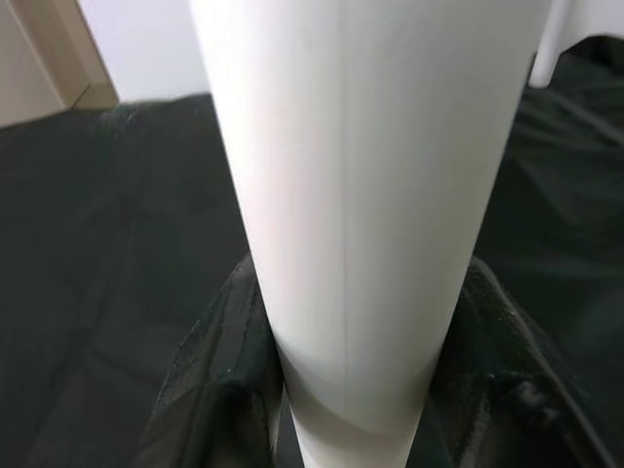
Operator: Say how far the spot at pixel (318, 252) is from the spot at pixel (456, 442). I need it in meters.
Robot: 0.042 m.
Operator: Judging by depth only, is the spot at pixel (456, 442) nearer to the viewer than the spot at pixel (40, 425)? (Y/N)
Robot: Y.
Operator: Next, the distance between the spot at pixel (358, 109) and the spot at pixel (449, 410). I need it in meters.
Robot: 0.053 m.
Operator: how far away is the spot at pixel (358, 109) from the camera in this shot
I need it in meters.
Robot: 0.044 m.
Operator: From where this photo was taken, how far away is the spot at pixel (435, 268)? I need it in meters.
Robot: 0.053 m.
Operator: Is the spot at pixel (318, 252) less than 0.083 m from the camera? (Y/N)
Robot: Y.
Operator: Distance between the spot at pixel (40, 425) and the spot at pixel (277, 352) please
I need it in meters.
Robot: 0.243 m.
